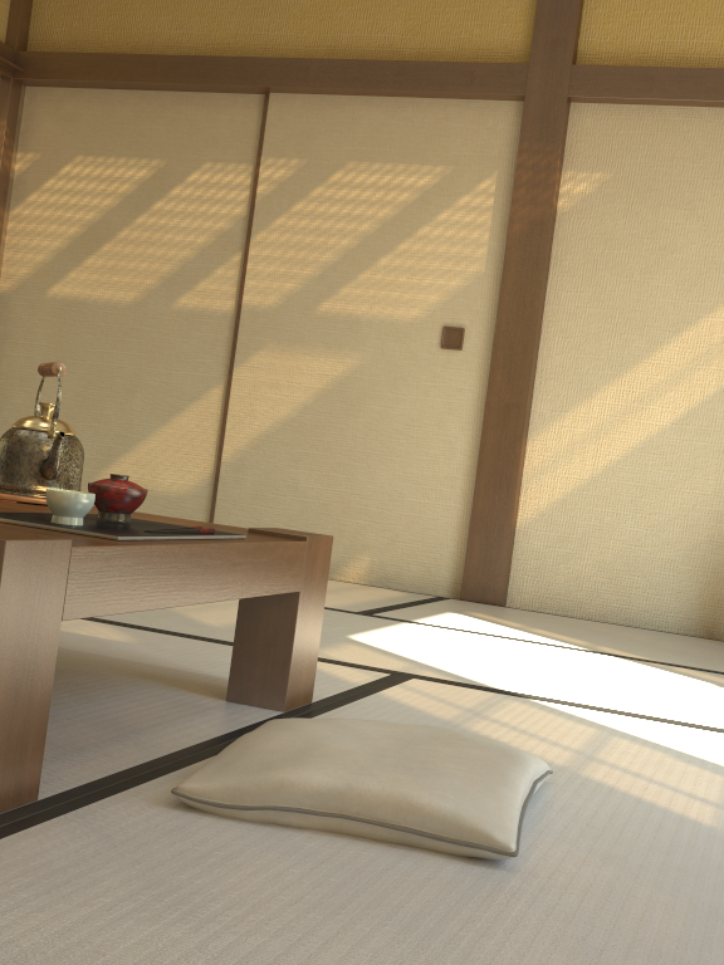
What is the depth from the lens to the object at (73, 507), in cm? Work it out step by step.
Opposite edges: (46, 500), (94, 500)
Real span parallel to the image plane ~ 7.7 cm
Span in the image = 94 - 46 = 48 px
Focal length ~ 1110 px
Depth = focal length * real span / span in the image = 1110 * 7.7 / 48 = 178.1 cm
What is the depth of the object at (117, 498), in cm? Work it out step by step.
Opposite edges: (88, 491), (148, 491)
Real span parallel to the image plane ~ 10.4 cm
Span in the image = 148 - 88 = 60 px
Depth = focal length * real span / span in the image = 1110 * 10.4 / 60 = 192.4 cm
